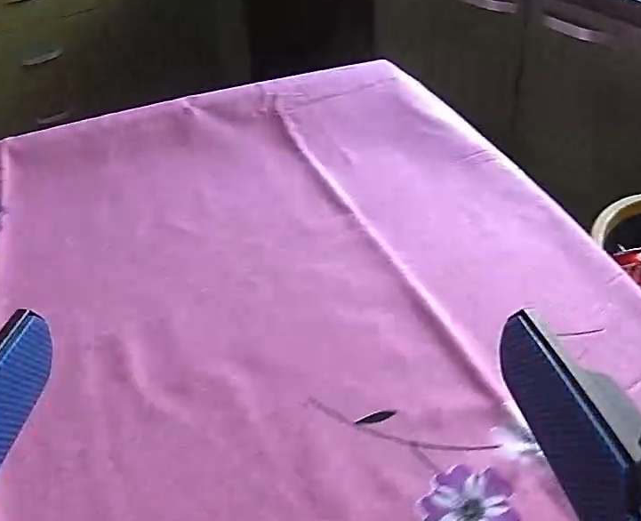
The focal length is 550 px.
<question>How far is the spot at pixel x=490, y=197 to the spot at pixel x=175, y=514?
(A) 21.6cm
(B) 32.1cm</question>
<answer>(B) 32.1cm</answer>
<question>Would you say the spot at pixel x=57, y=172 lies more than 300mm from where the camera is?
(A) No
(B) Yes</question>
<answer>(B) Yes</answer>
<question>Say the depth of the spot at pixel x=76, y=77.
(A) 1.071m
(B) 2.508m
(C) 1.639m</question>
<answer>(C) 1.639m</answer>
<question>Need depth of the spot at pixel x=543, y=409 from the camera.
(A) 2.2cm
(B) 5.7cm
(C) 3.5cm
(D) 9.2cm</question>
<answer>(D) 9.2cm</answer>
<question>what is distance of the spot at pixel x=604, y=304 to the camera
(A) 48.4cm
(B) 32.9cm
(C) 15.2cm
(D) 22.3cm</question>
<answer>(B) 32.9cm</answer>
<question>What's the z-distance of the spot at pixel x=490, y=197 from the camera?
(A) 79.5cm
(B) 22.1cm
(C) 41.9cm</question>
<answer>(C) 41.9cm</answer>
